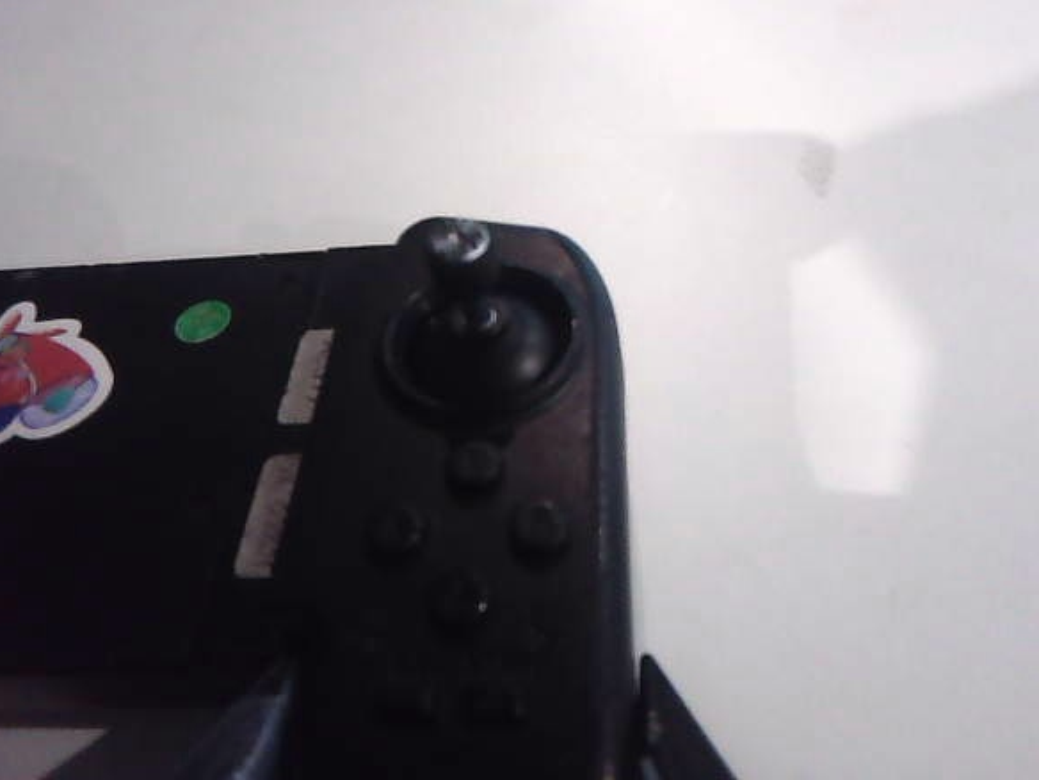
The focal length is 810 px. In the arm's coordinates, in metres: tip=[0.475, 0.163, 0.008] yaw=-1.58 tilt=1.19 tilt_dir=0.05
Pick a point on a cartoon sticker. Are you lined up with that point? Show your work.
Cartoon sticker: pixel (34, 378)
Going straight down, the gripper lands at: (464, 665)
Offset right in the image ~ -0.081 m
Offset up in the image ~ 0.051 m
Image right, in the arm's axes = (cos(yaw), sin(yaw)) = (cos(-1.58), sin(-1.58)) = (-0.009, -1.000)
Image up, in the arm's axes = (-sin(yaw), cos(yaw)) = (1.000, -0.009)
Move = offset right * image right + offset up * image up = -0.081 * (-0.009, -1.000) + 0.051 * (1.000, -0.009) = (0.052, 0.081) m
Goal = tip + move = (0.475, 0.163) + (0.052, 0.081) = (0.527, 0.244) m
Length of the move = sqrt(0.052**2 + 0.081**2) = 0.096 m
Lined up (within 0.02 m)? 0.096 >= 0.02, so no
